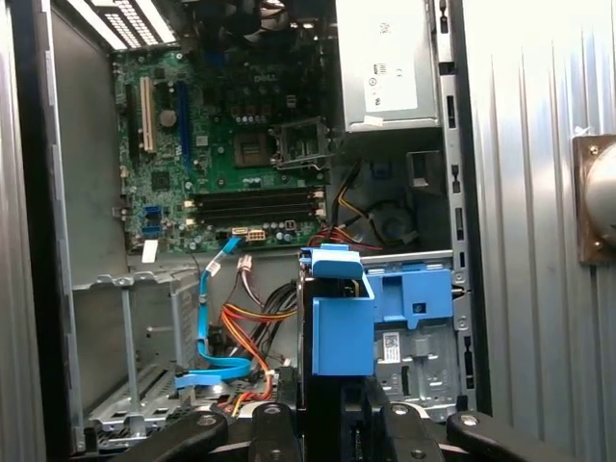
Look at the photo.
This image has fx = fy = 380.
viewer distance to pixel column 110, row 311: 410 mm
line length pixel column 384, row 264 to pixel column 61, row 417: 284 mm
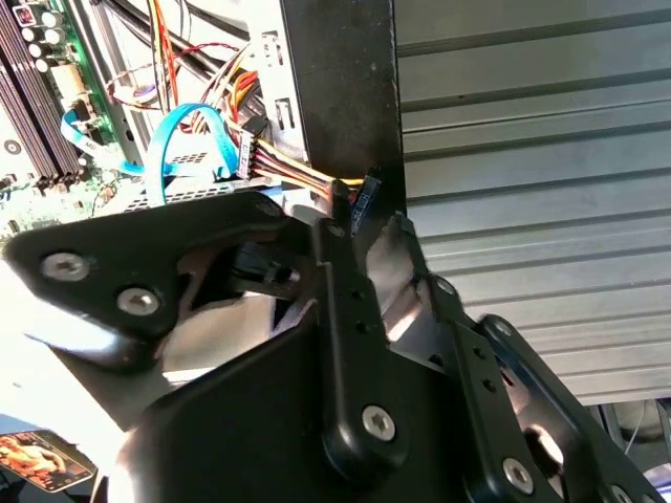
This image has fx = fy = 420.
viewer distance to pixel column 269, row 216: 111 mm
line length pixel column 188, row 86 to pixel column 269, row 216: 210 mm
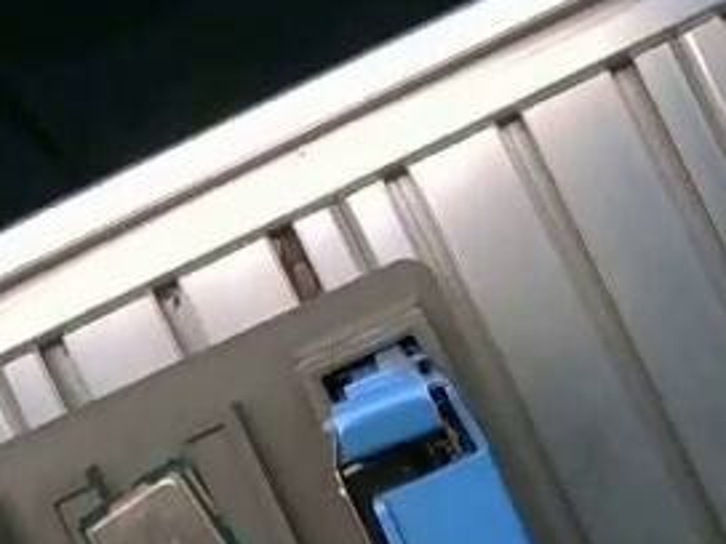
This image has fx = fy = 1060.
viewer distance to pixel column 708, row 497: 332 mm
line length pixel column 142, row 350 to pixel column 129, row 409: 19 mm
